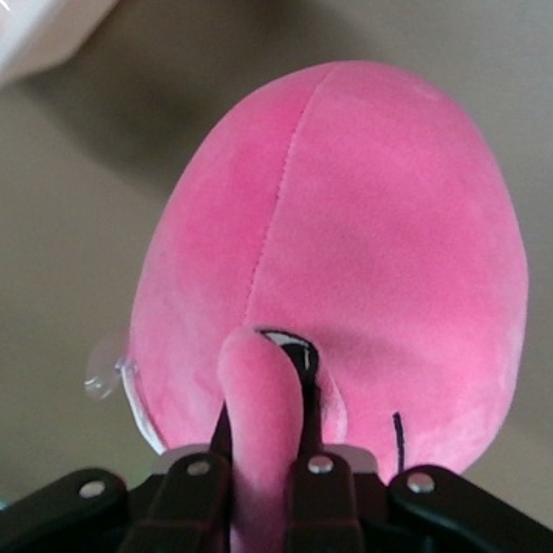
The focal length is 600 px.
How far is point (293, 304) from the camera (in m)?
0.170
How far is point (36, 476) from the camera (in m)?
0.694
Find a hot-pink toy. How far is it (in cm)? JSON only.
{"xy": [338, 219], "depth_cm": 18.9}
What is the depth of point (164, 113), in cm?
48.9
